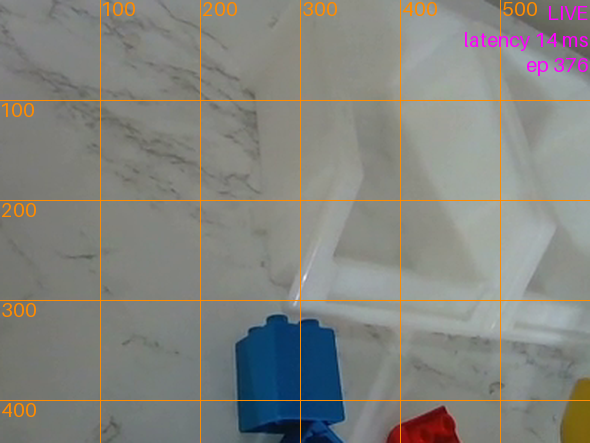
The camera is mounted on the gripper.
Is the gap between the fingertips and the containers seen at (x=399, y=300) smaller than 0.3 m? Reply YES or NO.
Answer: YES
